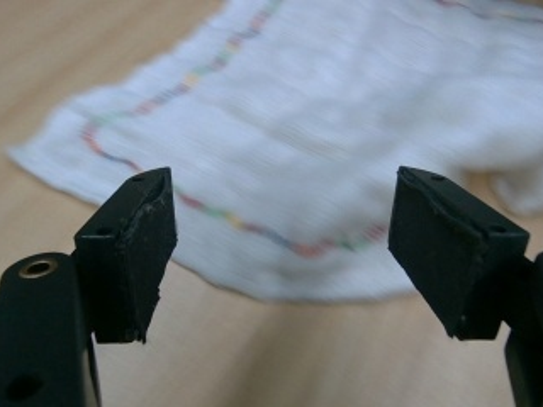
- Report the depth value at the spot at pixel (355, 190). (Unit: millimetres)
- 172 millimetres
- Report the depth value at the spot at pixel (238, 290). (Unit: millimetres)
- 152 millimetres
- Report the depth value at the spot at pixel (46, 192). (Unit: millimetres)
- 175 millimetres
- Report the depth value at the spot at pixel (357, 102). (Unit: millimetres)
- 201 millimetres
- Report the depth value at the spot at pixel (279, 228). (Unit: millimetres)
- 166 millimetres
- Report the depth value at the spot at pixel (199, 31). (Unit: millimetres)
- 231 millimetres
